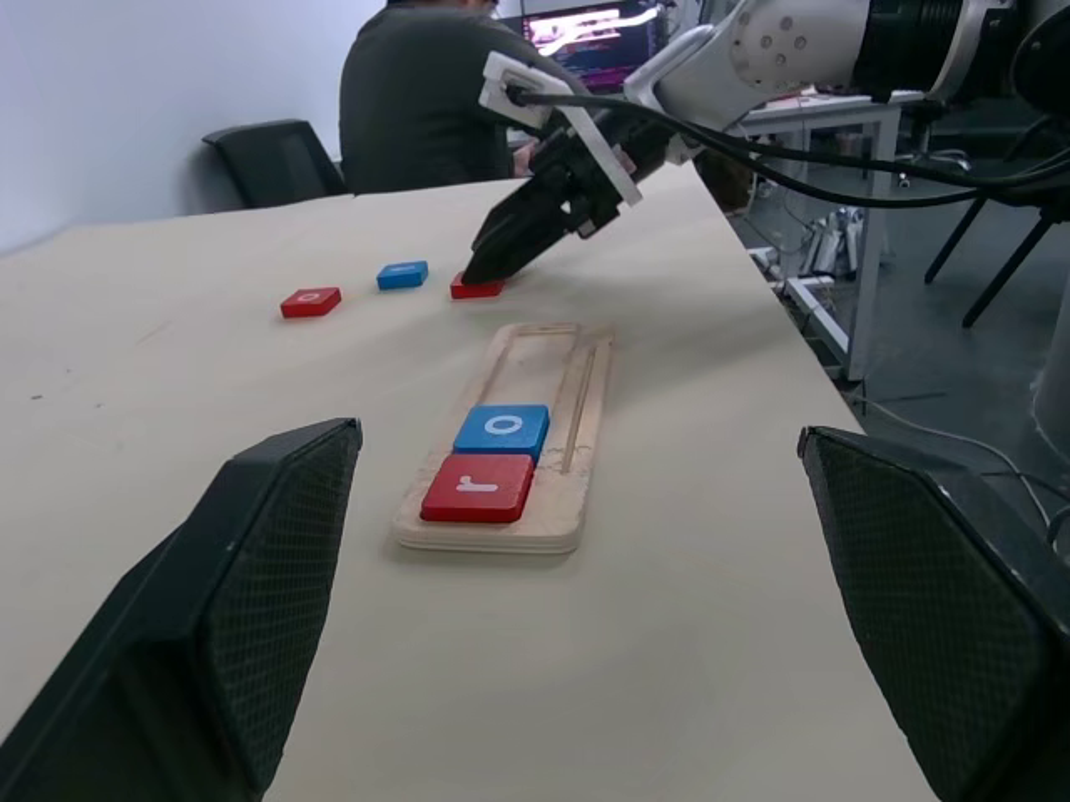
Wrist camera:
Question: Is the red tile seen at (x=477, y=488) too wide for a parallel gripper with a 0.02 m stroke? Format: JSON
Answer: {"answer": true}

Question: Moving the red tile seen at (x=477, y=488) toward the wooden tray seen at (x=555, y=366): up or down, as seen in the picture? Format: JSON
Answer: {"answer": "up"}

